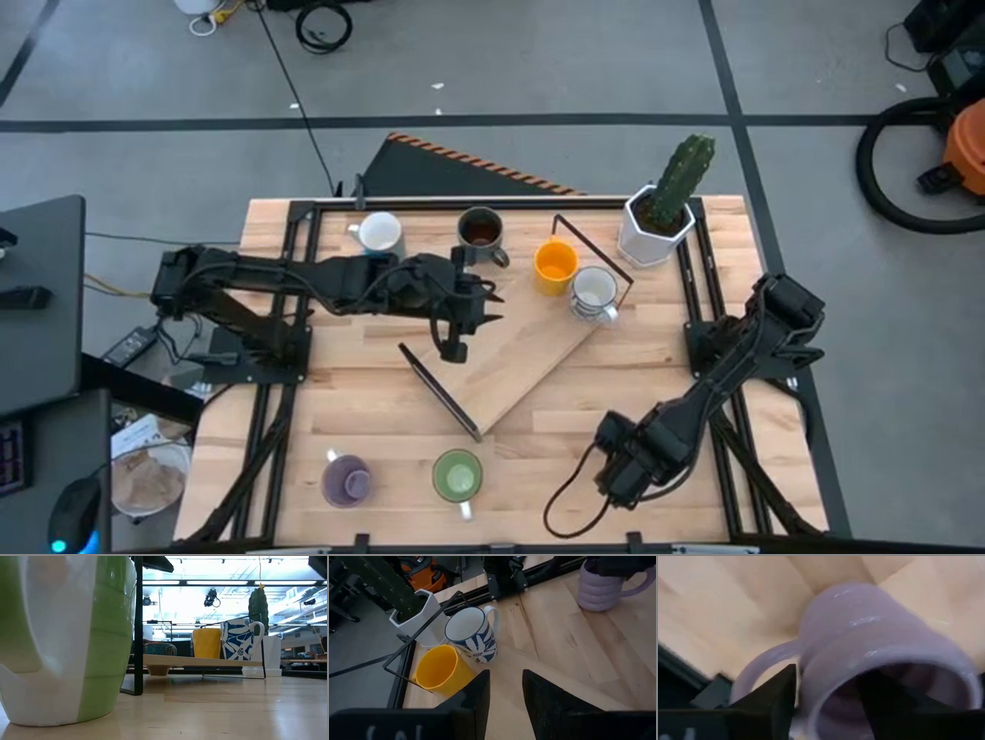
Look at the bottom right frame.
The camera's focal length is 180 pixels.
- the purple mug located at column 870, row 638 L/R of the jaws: Right
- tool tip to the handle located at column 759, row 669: 6.2cm
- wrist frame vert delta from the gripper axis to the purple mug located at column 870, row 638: Up 3.0cm
